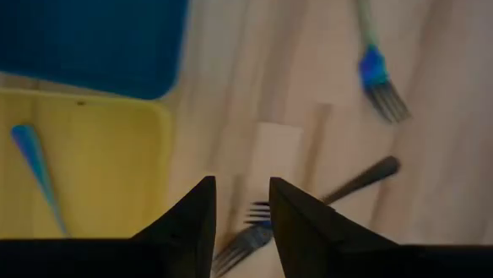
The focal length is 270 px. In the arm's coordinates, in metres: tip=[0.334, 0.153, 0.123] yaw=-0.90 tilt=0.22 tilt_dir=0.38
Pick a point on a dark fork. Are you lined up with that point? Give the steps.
Dark fork: at (253, 237)
Where the gripper would land: (227, 145)
Gap right in the image ≈ 0.025 m
Gap up in the image ≈ -0.089 m
Image right, in the arm's axes = (cos(yaw), sin(yaw)) = (cos(-0.90), sin(-0.90)) = (0.622, -0.783)
Image up, in the arm's axes = (-sin(yaw), cos(yaw)) = (0.783, 0.622)
Move = gap right × image right + gap up × image up = 0.025 × (0.622, -0.783) + (-0.089) × (0.783, 0.622) = (-0.054, -0.075) m
Goal = tip + move = (0.334, 0.153) + (-0.054, -0.075) = (0.280, 0.078) m
Distance to move = √((-0.054)² + (-0.075)²) = 0.092 m
Lined up (within 0.02 m)? 0.092 ≥ 0.02, so no
